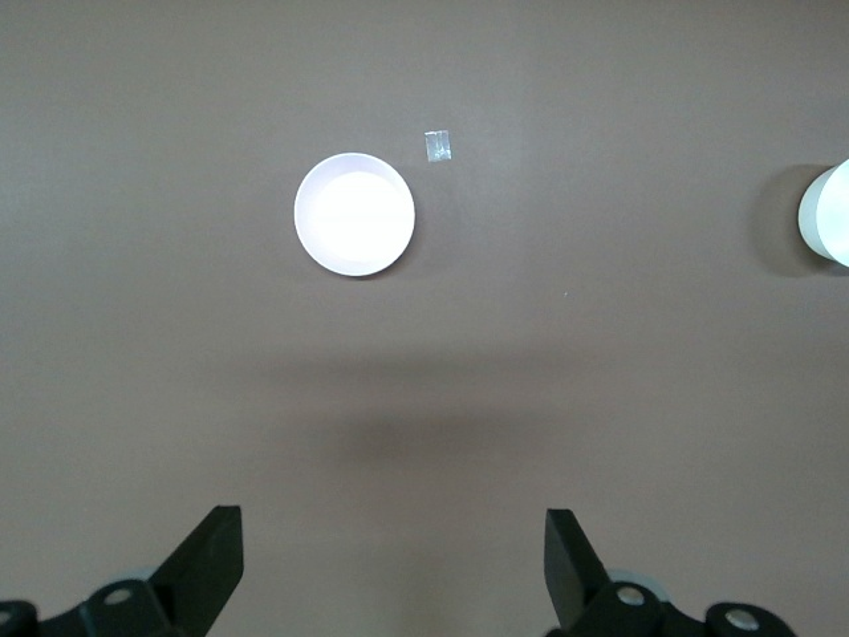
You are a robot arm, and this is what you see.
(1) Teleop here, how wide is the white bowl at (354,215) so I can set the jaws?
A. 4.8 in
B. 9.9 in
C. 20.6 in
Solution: A
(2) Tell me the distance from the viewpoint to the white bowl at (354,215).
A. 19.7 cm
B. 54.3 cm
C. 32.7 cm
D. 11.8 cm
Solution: B
